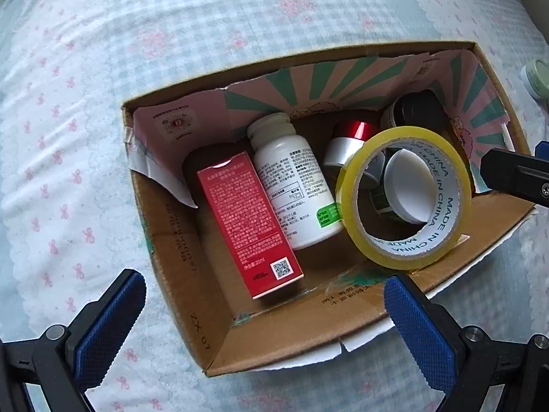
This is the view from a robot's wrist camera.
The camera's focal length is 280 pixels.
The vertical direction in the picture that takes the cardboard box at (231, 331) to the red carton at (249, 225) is up.
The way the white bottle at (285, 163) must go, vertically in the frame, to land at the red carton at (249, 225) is down.
